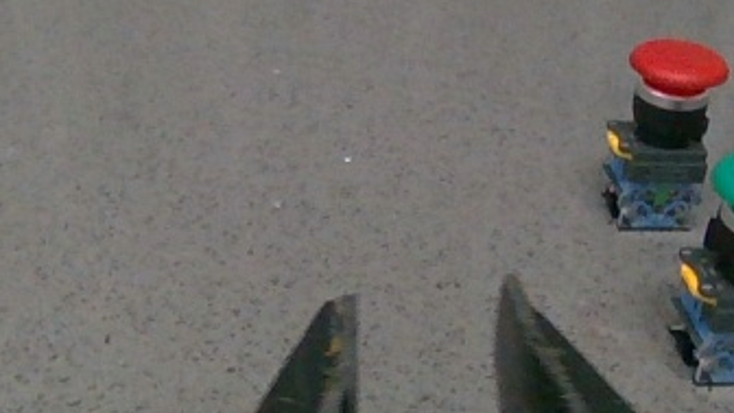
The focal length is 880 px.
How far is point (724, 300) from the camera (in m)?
0.281
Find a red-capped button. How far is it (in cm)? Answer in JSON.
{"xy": [673, 66], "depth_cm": 34.4}
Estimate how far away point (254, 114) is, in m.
0.467
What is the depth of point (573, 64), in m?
0.526
